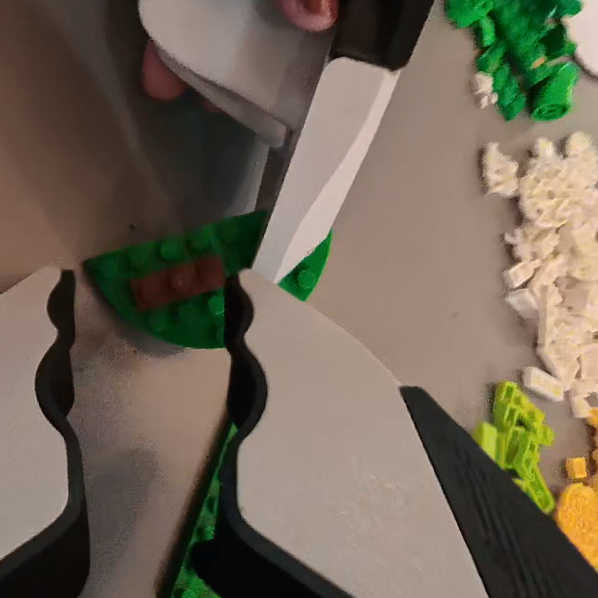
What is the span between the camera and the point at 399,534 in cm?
7.5

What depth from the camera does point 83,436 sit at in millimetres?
138

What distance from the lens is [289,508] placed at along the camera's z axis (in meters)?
0.075

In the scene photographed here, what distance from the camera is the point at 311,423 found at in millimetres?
89

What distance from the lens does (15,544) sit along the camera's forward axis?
0.062 m

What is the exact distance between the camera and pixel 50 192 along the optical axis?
0.142 metres

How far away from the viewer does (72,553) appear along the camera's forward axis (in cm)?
6.9
